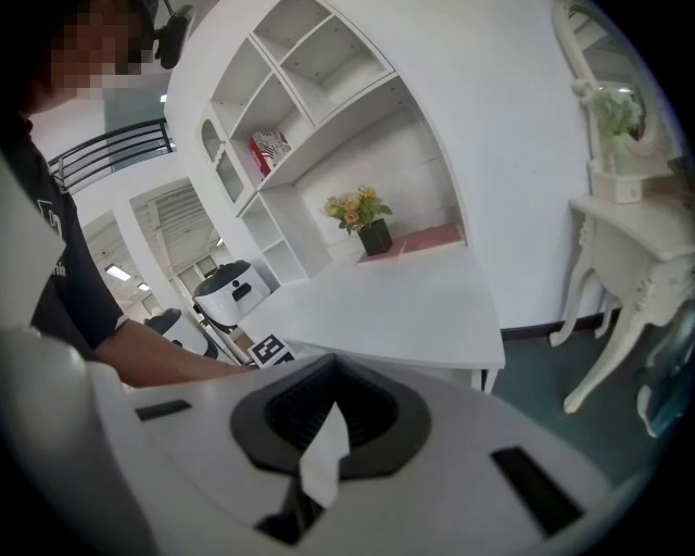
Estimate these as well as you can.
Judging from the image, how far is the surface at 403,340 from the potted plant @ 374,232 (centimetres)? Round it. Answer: Around 42 centimetres.
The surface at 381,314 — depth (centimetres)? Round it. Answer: Its depth is about 37 centimetres.
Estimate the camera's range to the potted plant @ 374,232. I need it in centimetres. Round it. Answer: About 59 centimetres from the camera.
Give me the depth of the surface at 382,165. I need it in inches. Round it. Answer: Around 23 inches.
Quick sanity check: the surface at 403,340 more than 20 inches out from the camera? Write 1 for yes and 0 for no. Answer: 0
